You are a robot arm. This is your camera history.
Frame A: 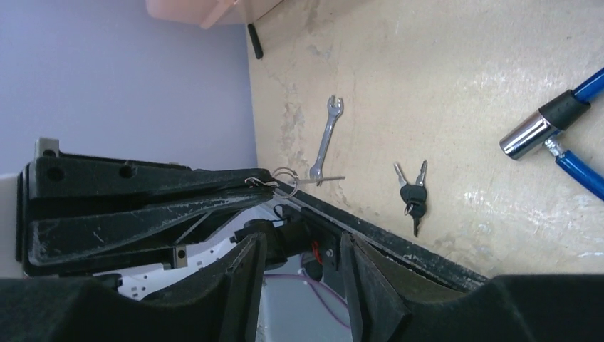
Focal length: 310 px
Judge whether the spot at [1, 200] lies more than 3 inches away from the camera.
yes
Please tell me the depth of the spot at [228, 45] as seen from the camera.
It's roughly 28.8 inches from the lens.
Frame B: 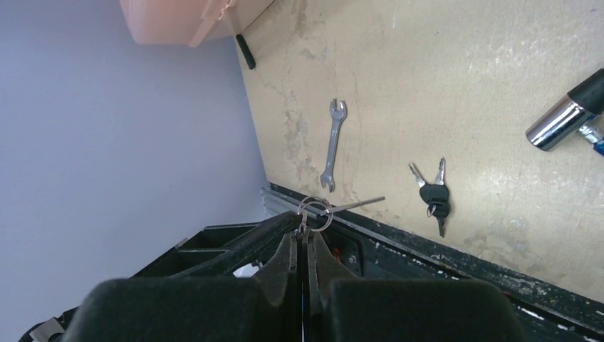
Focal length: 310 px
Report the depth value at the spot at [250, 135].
Close to 30.6 inches.
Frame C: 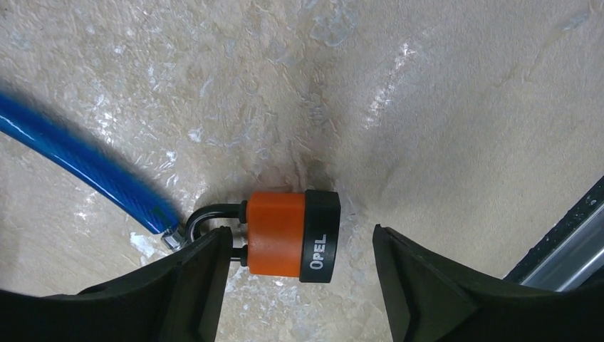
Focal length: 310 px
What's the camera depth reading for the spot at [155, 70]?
I'd estimate 5.0 inches.
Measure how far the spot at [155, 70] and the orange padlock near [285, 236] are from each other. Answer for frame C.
roughly 3.5 inches
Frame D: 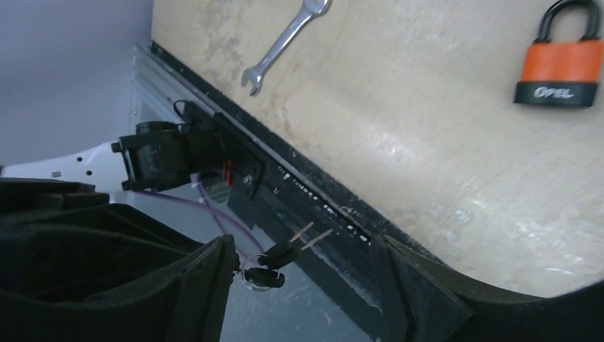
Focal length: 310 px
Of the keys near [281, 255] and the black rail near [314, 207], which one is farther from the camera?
The black rail is deeper.
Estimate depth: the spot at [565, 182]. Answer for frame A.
It's roughly 9.7 inches from the lens.
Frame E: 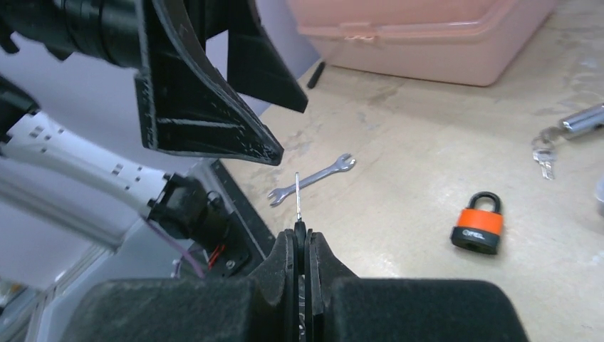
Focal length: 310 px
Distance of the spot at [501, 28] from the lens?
Somewhere near 15.2 inches.
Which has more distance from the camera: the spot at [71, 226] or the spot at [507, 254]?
The farther one is the spot at [71, 226].
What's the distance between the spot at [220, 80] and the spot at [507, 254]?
Looks like 12.7 inches.
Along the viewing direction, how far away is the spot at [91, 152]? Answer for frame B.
24.2 inches, roughly.
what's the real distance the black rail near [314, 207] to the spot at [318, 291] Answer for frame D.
~4.7 inches
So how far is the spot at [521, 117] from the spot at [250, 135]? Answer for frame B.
Estimated: 24.2 inches.
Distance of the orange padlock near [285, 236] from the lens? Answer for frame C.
About 5.5 inches.
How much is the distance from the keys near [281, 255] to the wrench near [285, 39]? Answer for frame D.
About 10.7 inches.
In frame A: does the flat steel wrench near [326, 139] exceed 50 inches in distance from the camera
no
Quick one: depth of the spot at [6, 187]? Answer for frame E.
Around 23.3 inches.
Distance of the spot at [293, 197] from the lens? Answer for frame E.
It's about 21.3 inches away.
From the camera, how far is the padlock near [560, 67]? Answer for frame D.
8.1 inches from the camera.
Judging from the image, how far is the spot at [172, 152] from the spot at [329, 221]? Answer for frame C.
That's roughly 3.1 inches.
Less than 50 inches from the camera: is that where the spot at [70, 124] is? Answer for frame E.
yes
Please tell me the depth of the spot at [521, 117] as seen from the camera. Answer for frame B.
Approximately 10.2 inches.
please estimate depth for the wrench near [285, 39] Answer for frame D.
Roughly 14.6 inches.
